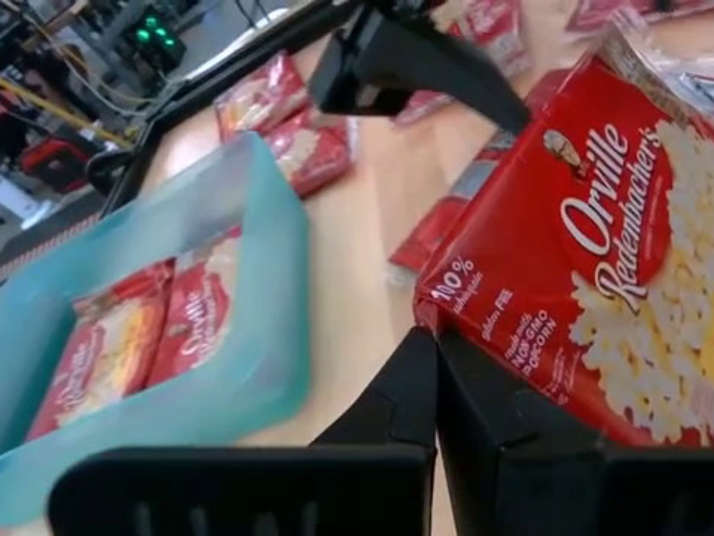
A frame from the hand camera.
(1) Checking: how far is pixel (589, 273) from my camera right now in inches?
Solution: 5.3 inches
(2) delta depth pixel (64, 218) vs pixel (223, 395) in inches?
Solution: 131.3 inches
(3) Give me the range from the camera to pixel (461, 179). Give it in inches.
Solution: 10.4 inches
